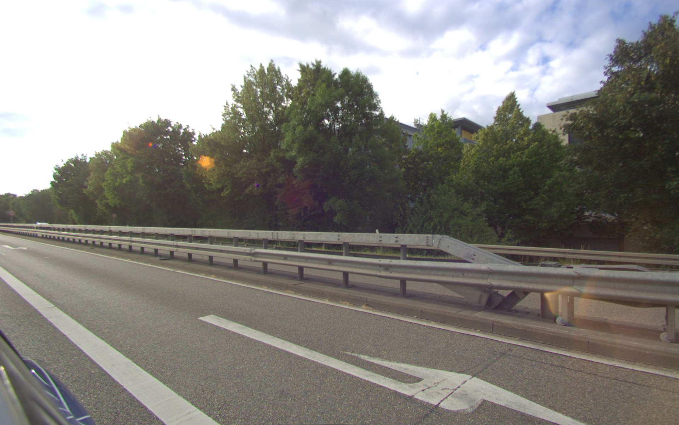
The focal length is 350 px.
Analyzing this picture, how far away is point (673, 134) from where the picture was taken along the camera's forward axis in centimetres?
1277

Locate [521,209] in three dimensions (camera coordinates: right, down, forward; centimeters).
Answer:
(1234, -11, 2322)

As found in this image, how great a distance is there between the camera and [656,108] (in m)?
11.5

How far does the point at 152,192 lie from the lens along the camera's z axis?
1491 inches

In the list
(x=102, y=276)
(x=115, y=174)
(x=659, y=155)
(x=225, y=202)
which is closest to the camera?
(x=102, y=276)

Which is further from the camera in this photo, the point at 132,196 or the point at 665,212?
the point at 132,196

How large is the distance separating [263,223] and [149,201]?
17.2 metres

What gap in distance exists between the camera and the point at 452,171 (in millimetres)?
31965

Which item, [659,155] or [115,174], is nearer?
[659,155]

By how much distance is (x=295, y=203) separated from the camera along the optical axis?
25131 millimetres

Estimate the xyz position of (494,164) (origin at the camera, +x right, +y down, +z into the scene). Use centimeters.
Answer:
(1094, -309, 2411)

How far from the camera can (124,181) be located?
129ft

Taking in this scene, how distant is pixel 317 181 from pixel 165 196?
2484 centimetres

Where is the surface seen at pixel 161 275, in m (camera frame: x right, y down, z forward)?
(-4.64, 1.66, 9.47)

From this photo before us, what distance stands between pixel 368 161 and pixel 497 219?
31.7 feet

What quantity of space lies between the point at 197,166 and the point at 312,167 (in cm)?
1412

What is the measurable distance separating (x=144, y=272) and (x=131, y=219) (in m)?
45.4

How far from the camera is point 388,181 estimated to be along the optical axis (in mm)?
23312

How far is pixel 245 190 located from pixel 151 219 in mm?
23032

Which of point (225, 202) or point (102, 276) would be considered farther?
point (225, 202)

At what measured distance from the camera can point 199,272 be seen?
9.42 meters

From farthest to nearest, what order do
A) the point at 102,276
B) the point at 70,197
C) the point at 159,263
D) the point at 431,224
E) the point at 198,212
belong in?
the point at 70,197 → the point at 198,212 → the point at 431,224 → the point at 159,263 → the point at 102,276

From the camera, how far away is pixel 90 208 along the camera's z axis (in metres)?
59.0
